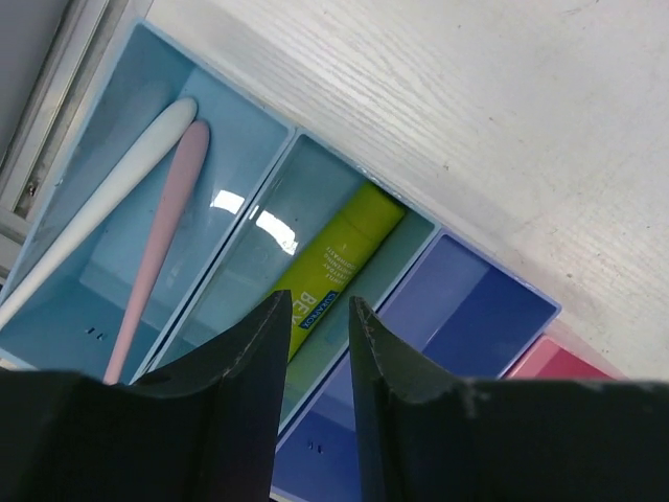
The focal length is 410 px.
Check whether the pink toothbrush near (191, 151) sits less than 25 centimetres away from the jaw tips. yes
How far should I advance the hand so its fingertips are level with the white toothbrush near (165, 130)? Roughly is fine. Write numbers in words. ten centimetres
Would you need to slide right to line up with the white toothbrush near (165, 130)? no
